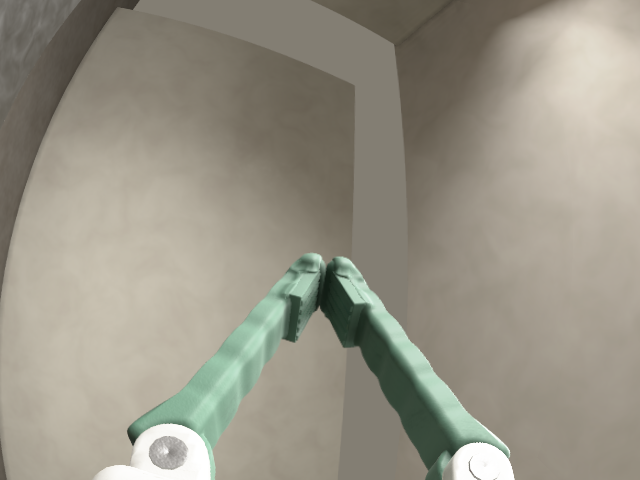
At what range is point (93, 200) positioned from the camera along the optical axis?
2032 millimetres

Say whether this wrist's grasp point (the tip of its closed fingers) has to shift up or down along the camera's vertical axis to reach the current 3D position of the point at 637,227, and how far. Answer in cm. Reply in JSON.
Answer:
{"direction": "up", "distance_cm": 8.1}

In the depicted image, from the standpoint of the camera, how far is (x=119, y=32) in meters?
2.301

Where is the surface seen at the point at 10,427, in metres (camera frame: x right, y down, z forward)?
(-2.305, 1.396, 1.290)

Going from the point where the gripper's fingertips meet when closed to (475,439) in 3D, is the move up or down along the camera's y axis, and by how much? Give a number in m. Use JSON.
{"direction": "down", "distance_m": 0.034}

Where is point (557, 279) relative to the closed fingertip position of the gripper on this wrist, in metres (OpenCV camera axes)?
(1.226, 0.182, 1.165)

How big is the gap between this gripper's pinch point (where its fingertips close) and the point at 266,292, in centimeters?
251.2

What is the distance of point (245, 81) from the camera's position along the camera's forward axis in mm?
2921

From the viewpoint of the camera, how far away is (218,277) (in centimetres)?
243.7

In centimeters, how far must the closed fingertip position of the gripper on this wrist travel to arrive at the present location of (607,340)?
164.8

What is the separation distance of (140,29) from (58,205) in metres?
1.962

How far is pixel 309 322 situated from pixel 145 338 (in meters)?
1.380

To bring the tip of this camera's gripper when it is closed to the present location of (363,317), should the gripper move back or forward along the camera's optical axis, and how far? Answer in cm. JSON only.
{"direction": "back", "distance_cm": 4.0}

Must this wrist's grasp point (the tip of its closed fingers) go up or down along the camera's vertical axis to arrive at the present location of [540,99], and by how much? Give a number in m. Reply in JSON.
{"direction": "up", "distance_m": 0.886}

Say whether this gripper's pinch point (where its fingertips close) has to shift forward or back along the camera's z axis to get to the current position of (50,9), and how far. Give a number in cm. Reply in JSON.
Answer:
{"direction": "forward", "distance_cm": 19.5}

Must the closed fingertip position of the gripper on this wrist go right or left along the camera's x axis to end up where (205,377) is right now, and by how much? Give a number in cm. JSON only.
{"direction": "left", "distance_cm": 3.5}

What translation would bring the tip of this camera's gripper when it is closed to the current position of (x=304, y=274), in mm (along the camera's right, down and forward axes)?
(-9, -6, -24)

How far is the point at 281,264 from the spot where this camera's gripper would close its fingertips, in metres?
2.586

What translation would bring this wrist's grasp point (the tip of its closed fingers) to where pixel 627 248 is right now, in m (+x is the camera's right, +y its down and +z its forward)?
(1.435, 0.017, 0.840)

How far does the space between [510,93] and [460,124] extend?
0.467 metres
